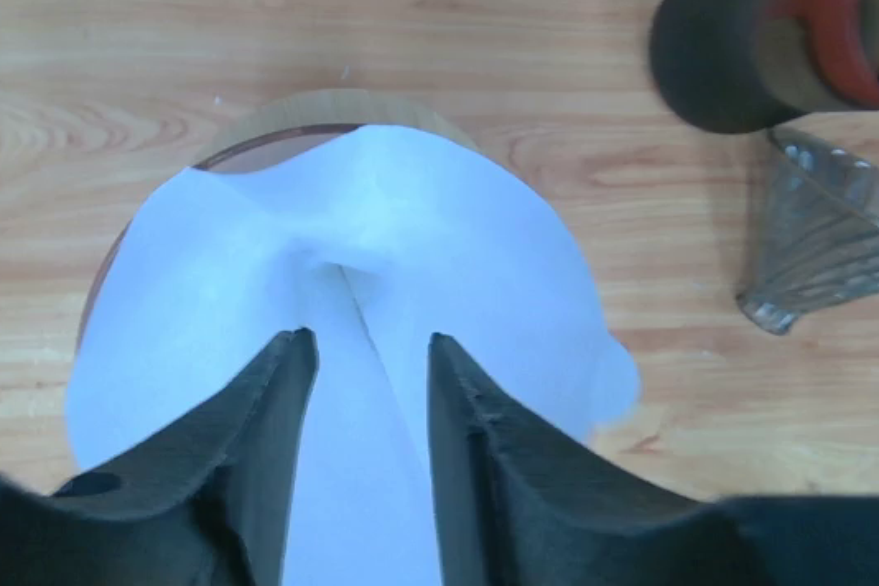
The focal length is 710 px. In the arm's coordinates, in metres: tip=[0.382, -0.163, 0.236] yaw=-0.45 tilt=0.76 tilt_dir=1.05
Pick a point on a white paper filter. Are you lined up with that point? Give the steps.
White paper filter: pixel (432, 224)
Where the gripper would land if lowered straight down: (332, 241)
Offset right in the picture ≈ 0.013 m
Offset up in the picture ≈ 0.025 m
Picture right, in the arm's axes = (cos(yaw), sin(yaw)) = (cos(-0.45), sin(-0.45)) = (0.900, -0.435)
Picture up, in the arm's axes = (-sin(yaw), cos(yaw)) = (0.435, 0.900)
Move = offset right * picture right + offset up * picture up = 0.013 * (0.900, -0.435) + 0.025 * (0.435, 0.900) = (0.023, 0.017) m
Target = tip + move = (0.382, -0.163) + (0.023, 0.017) = (0.405, -0.146) m
Distance to move = sqrt(0.023^2 + 0.017^2) = 0.029 m
Lined up (within 0.02 m)? 0.029 >= 0.02, so no
